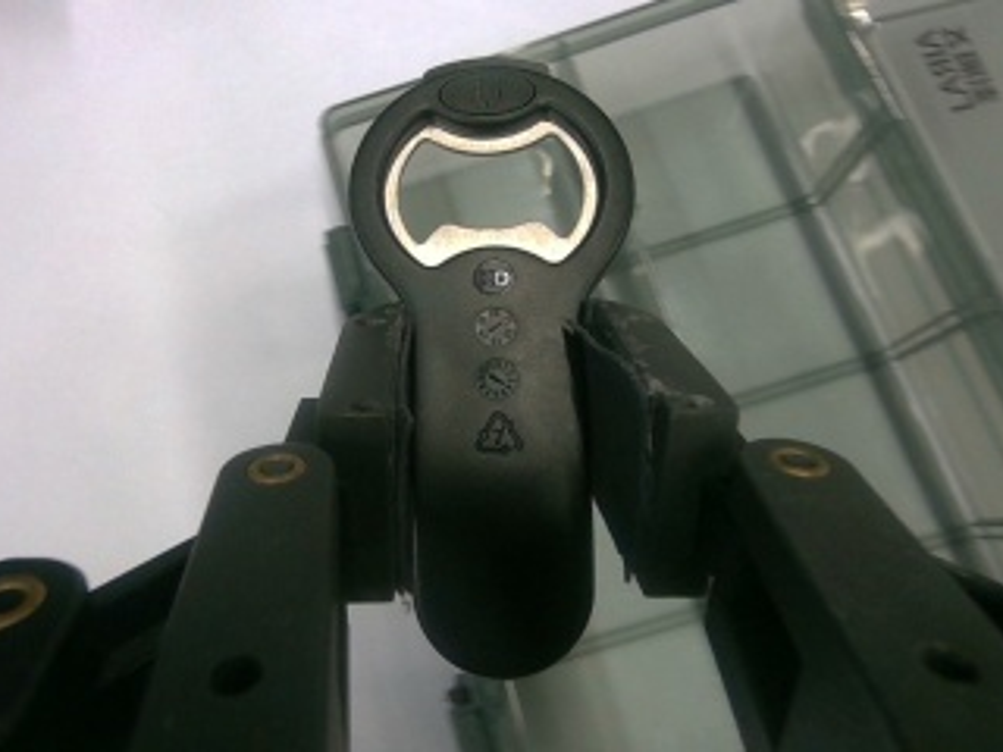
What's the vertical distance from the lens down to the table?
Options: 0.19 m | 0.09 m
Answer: 0.19 m
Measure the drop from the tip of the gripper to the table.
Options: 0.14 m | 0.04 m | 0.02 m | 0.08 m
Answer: 0.08 m
